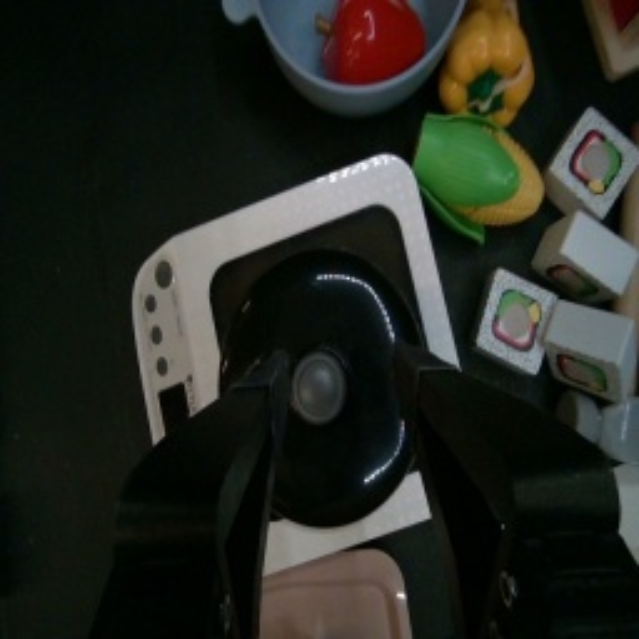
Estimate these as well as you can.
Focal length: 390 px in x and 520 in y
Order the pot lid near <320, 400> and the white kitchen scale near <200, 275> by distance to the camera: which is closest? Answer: The pot lid
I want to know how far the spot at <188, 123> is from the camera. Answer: Approximately 10.3 inches
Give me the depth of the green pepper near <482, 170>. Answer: Approximately 8.5 inches
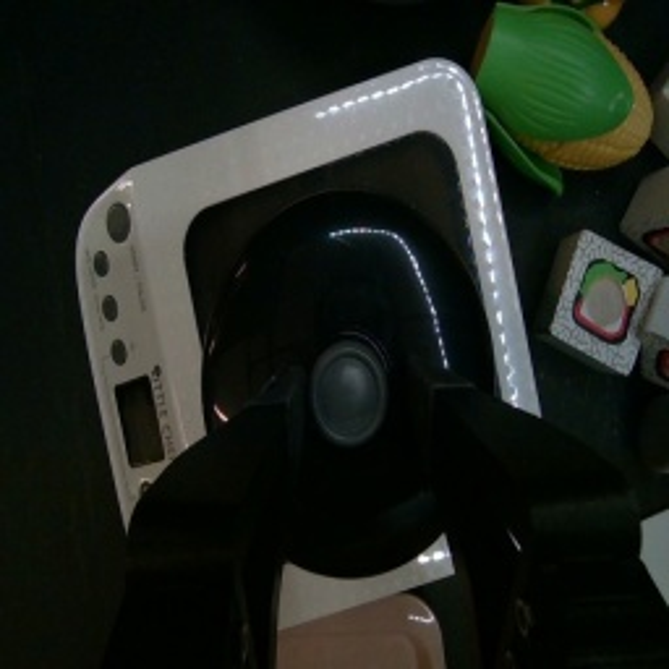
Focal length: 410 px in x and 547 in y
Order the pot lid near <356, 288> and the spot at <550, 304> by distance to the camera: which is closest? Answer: The pot lid near <356, 288>
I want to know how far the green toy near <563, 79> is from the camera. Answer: Approximately 6.3 inches
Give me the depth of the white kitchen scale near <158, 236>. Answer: Approximately 6.4 inches
